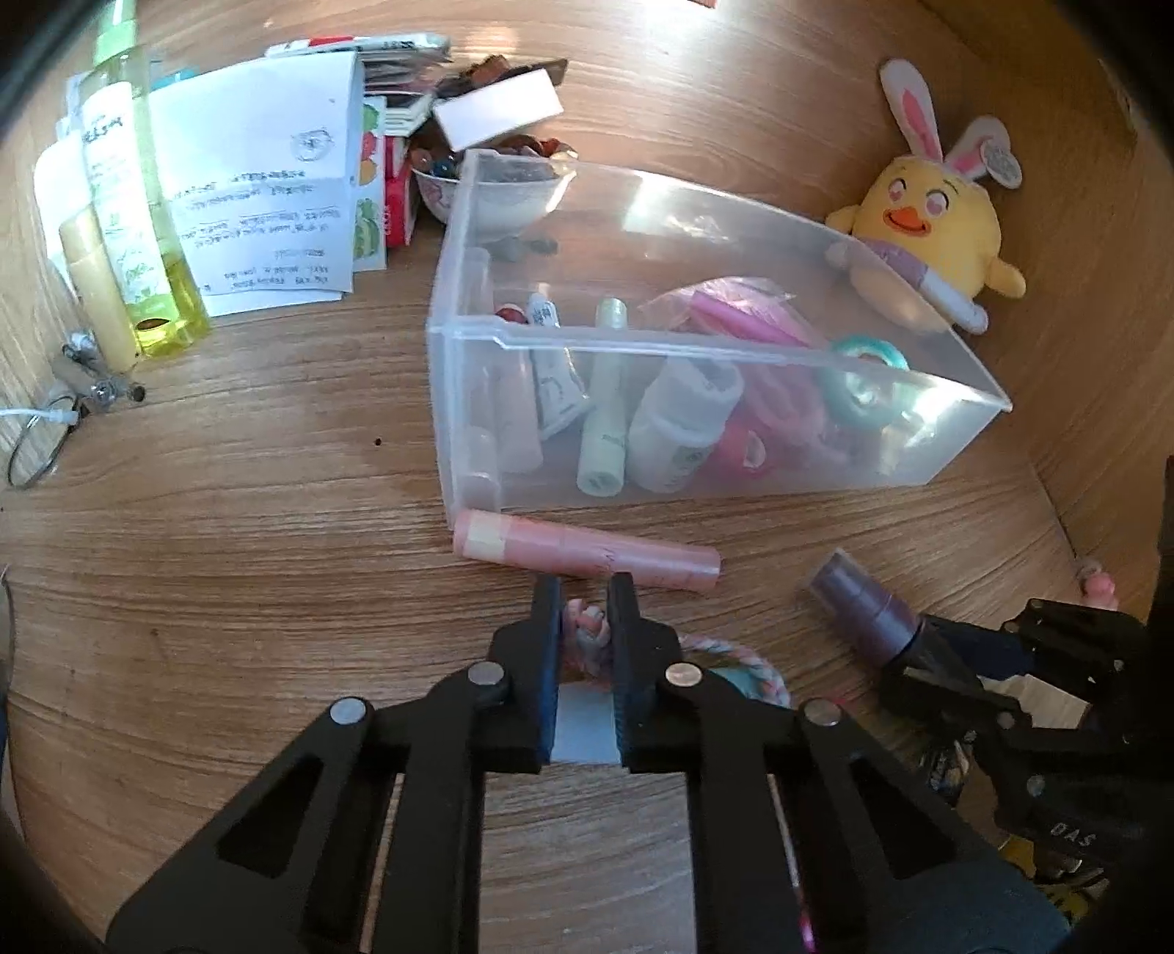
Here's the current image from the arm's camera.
[request] Comparing closeness to the camera, which of these claims is a mistake: the yellow plush chick located at (923, 216) is nearer or the pink tube located at (495, 538) is nearer?
[reply] The yellow plush chick is nearer
[request] Suppose one were moved onto the camera's line of sight to the other, both keeping their distances. Which of the pink tube located at (495, 538) or the yellow plush chick located at (923, 216) would be blocked?
[reply] The yellow plush chick
[request] With the photo rotated by two full turns, is the pink tube located at (495, 538) to the right or left of the yellow plush chick located at (923, 216)?
[reply] Left
[request] Which way, right or left in the image, would the yellow plush chick located at (923, 216) be shoved if the pink tube located at (495, 538) were pushed straight into it?
[reply] Right
